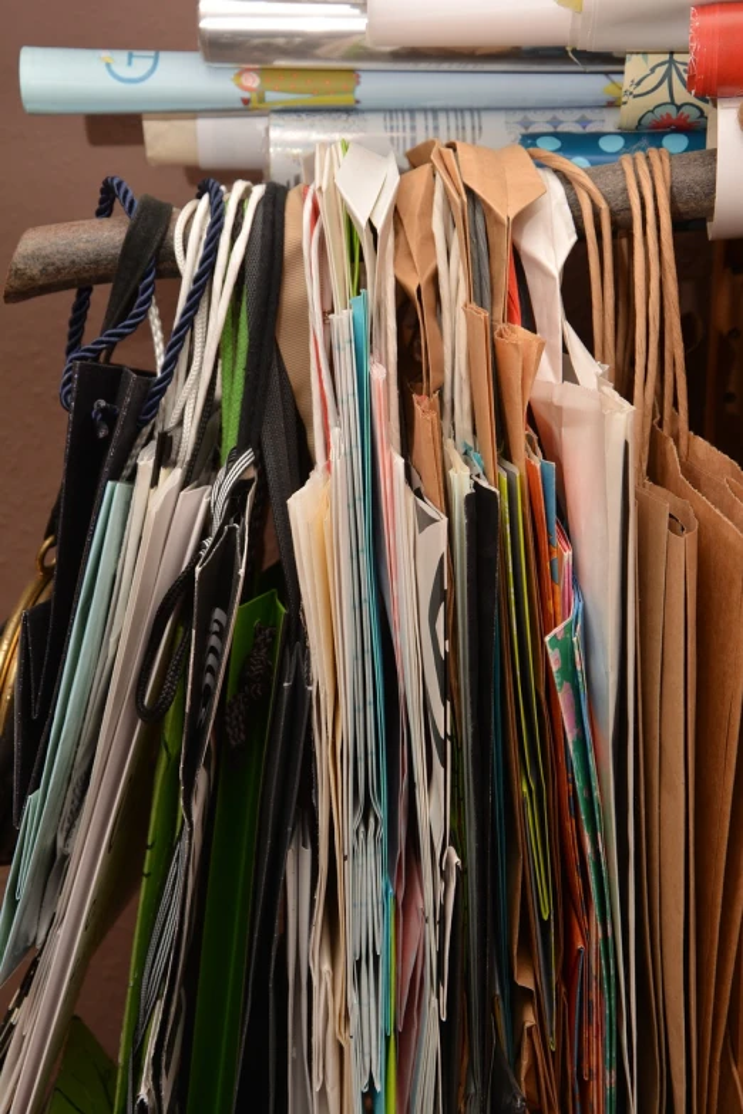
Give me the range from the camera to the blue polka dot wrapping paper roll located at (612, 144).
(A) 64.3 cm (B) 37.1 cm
(A)
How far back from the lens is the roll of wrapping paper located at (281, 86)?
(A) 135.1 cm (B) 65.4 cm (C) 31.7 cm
(B)
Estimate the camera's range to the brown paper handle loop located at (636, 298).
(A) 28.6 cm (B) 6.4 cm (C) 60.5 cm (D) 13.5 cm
(C)
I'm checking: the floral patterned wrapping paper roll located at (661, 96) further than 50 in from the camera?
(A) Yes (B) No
(B)
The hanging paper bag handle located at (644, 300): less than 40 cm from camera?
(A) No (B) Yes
(A)
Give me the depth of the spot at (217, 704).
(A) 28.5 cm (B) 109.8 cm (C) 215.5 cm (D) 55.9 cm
(D)
